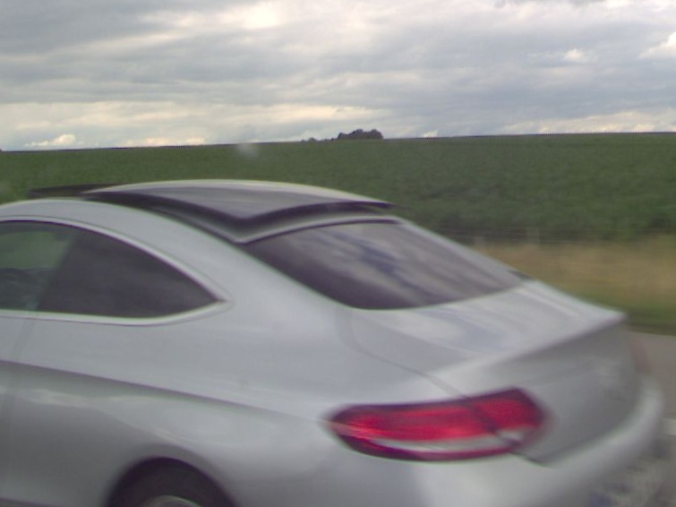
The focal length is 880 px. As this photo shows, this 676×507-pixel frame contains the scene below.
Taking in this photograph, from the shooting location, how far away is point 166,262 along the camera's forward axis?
2.97 meters

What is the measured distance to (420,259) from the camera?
2.36 m

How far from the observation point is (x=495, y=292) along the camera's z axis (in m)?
2.19

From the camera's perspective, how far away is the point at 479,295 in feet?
7.50

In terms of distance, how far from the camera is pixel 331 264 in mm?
2548

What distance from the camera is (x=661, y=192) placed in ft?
125

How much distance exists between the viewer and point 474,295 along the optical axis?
89.2 inches

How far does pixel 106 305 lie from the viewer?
3.05 metres

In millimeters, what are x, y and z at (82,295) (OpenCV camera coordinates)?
(-825, 120, 3047)

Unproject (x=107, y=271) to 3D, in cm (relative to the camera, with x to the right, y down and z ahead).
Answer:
(-75, 5, 304)

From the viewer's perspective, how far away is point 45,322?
2.74 metres

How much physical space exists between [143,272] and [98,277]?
18 centimetres

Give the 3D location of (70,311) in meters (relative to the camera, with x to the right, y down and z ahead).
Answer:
(-0.84, 0.17, 2.96)
